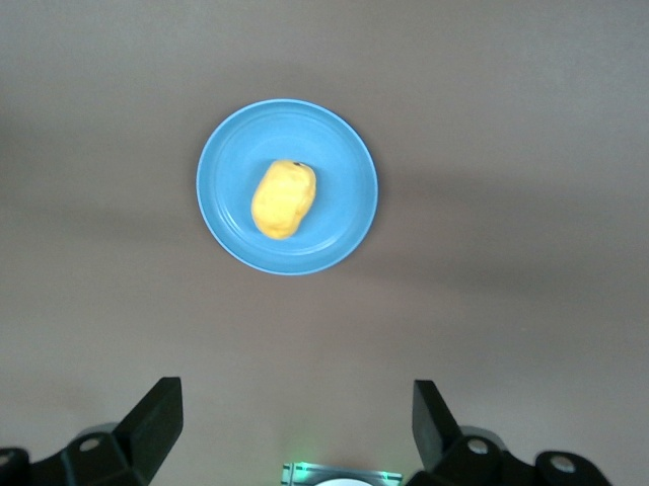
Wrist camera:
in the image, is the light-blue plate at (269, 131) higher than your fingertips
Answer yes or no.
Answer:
Yes
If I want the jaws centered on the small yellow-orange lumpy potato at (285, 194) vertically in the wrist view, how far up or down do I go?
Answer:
Up by 3.2 inches
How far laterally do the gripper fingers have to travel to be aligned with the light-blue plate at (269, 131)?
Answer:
Left by 1.9 inches
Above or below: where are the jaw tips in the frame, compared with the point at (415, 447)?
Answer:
Above
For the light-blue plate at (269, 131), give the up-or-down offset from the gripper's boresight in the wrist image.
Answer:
Up by 6.0 inches
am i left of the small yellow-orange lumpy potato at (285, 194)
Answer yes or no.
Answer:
No
